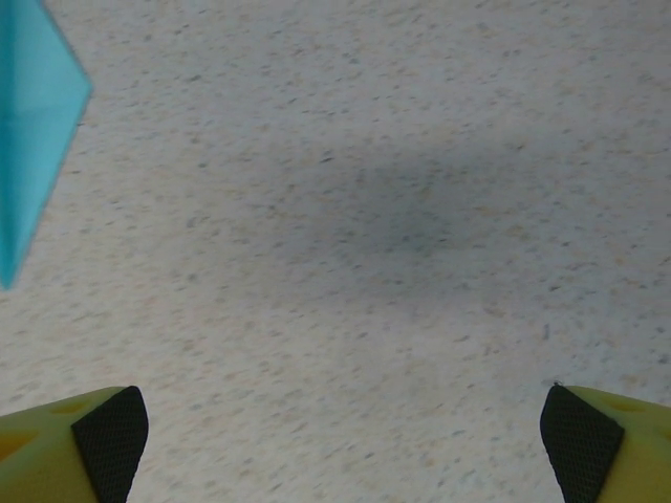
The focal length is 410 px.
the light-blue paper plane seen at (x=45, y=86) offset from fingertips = left by 19 centimetres / up by 5 centimetres / forward by 21 centimetres
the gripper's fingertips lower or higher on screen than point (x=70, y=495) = higher
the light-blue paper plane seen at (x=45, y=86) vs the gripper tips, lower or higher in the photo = higher
